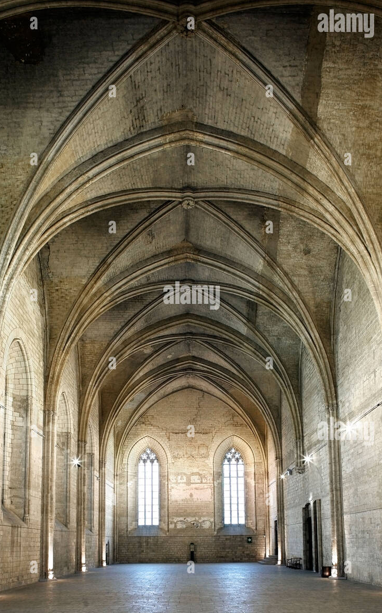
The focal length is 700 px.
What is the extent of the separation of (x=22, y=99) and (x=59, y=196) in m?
2.55

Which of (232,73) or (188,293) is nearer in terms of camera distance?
(232,73)

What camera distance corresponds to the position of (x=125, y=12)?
13417 millimetres

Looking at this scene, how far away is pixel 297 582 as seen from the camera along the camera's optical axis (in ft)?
58.2

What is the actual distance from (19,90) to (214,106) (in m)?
4.38

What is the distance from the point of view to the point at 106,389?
32.5 meters

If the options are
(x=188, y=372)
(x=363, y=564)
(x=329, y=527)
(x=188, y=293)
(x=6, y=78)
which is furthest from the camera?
(x=188, y=372)

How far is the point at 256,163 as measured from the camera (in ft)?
54.7

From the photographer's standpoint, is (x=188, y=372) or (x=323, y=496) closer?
(x=323, y=496)

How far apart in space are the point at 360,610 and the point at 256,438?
2691 centimetres

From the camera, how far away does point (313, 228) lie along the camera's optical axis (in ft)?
65.8

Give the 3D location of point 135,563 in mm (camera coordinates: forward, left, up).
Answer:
(35411, 2807, -13074)

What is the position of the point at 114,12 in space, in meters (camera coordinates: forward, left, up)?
(13.42, 1.45, 5.57)

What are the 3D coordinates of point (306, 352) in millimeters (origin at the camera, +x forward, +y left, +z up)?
(26031, -4307, -1702)

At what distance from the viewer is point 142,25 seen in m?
13.7

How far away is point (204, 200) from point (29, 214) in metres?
5.44

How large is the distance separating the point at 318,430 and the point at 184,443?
15.5 meters

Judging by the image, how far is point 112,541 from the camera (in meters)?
35.2

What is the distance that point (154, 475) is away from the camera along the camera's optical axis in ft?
124

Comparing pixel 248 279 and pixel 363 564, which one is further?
pixel 248 279

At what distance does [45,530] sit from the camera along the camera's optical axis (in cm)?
2005

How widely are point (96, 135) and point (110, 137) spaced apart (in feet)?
1.43

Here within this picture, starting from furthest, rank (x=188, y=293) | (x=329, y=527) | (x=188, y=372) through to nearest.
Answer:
(x=188, y=372)
(x=188, y=293)
(x=329, y=527)
